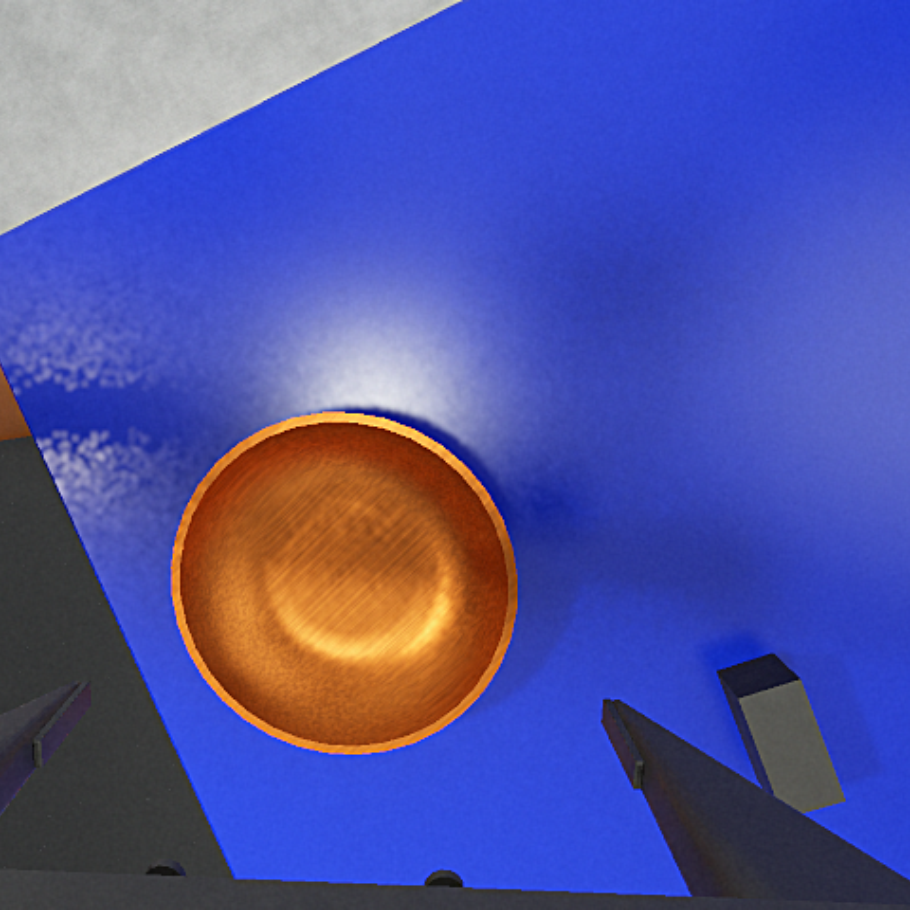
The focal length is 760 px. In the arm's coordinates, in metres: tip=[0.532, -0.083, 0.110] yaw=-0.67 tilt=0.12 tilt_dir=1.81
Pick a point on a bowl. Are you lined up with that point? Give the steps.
Bowl: pixel (344, 582)
Going straight down, the gripper lands at: (394, 571)
Error right in the image ≈ -0.017 m
Error up in the image ≈ -0.006 m
Image right, in the arm's axes = (cos(yaw), sin(yaw)) = (cos(-0.67), sin(-0.67)) = (0.784, -0.621)
Image up, in the arm's axes = (-sin(yaw), cos(yaw)) = (0.621, 0.784)
Move = error right · image right + error up · image up = -0.017 · (0.784, -0.621) + (-0.006) · (0.621, 0.784) = (-0.017, 0.006) m
New position = tip + move = (0.532, -0.083) + (-0.017, 0.006) = (0.515, -0.077) m
Length of the move = √((-0.017)² + 0.006²) = 0.018 m
Lined up (within 0.02 m)? 0.018 < 0.02, so yes
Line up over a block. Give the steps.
Block: pixel (782, 732)
Going straight down, the gripper lands at: (394, 571)
Error right in the image ≈ 0.126 m
Error up in the image ≈ -0.041 m
Image right, in the arm's axes = (cos(yaw), sin(yaw)) = (cos(-0.67), sin(-0.67)) = (0.784, -0.621)
Image up, in the arm's axes = (-sin(yaw), cos(yaw)) = (0.621, 0.784)
Move = error right · image right + error up · image up = 0.126 · (0.784, -0.621) + (-0.041) · (0.621, 0.784) = (0.073, -0.110) m
New position = tip + move = (0.532, -0.083) + (0.073, -0.110) = (0.605, -0.193) m
Length of the move = √(0.073² + (-0.110)²) = 0.132 m
Lined up to begin with (within 0.02 m)? 0.132 ≥ 0.02, so no
